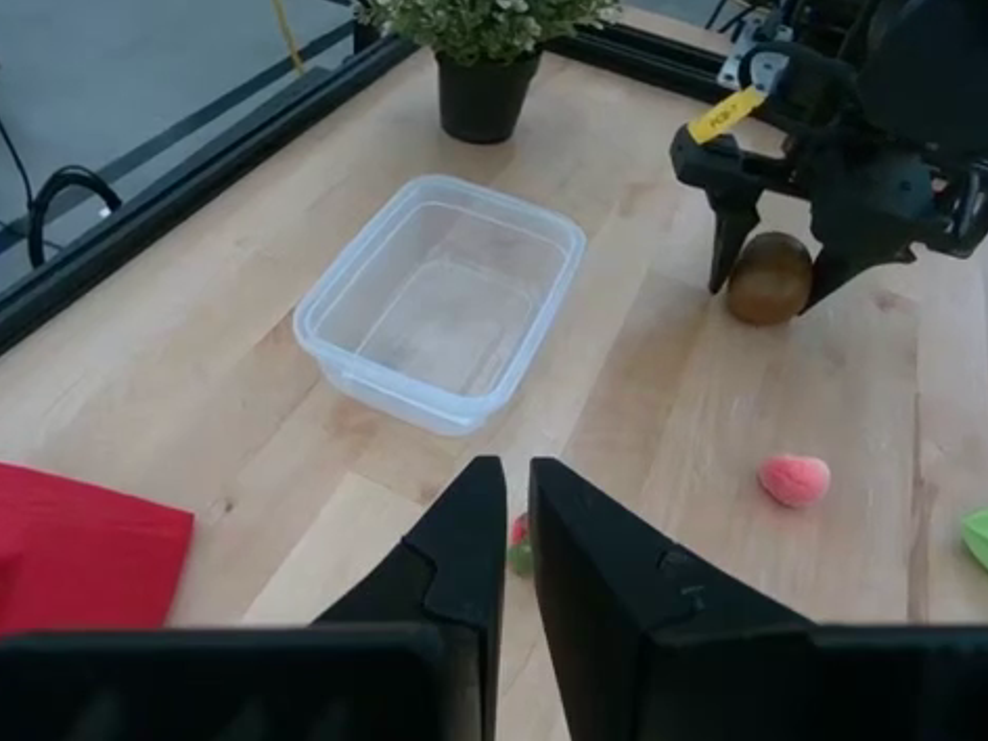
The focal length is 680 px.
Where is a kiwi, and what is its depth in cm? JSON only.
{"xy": [773, 271], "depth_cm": 43.1}
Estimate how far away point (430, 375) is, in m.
0.40
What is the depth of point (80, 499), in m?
0.29
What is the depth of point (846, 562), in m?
0.35
